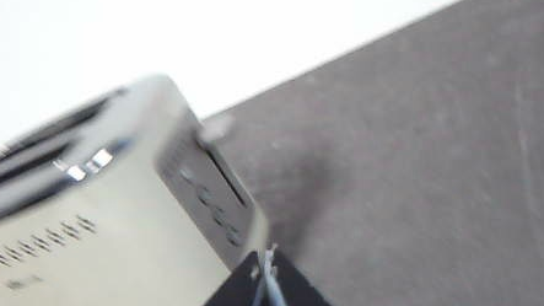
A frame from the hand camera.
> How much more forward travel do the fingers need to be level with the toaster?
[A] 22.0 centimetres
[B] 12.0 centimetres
A
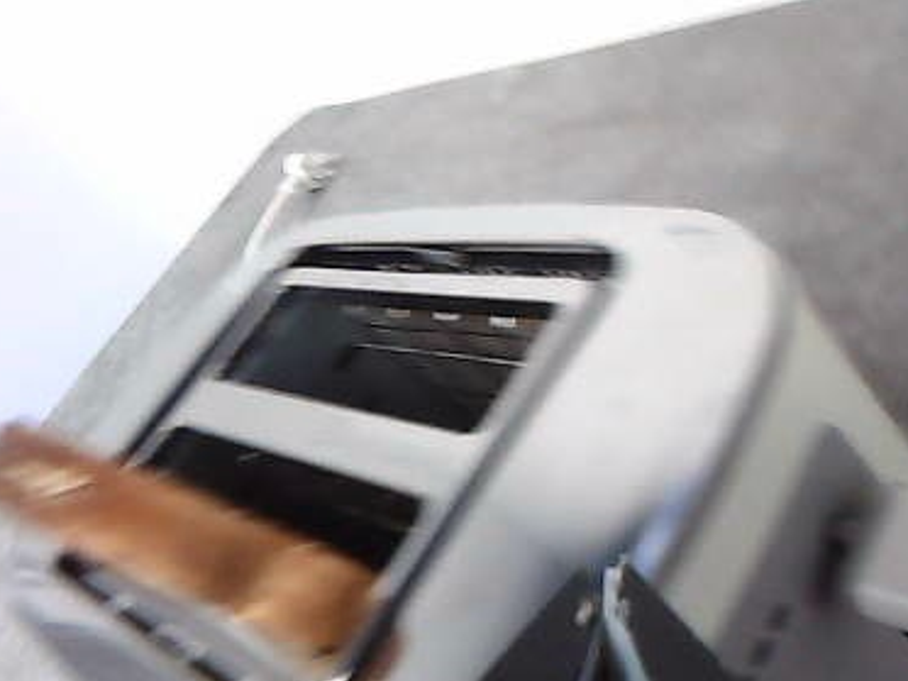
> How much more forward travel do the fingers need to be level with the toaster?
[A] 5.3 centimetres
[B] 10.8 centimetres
B
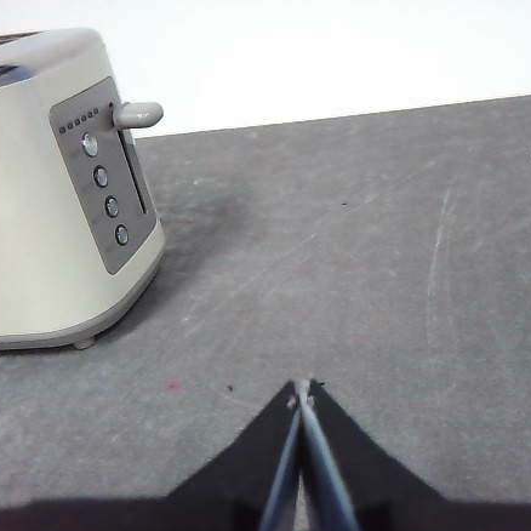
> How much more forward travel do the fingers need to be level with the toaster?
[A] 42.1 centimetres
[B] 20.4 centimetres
B
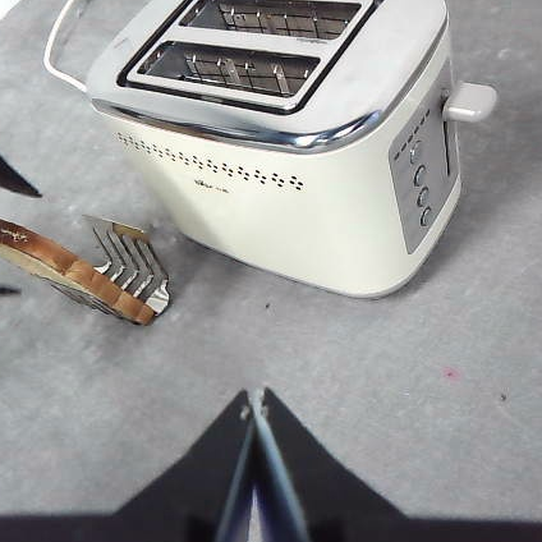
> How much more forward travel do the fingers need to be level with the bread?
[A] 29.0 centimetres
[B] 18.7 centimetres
A
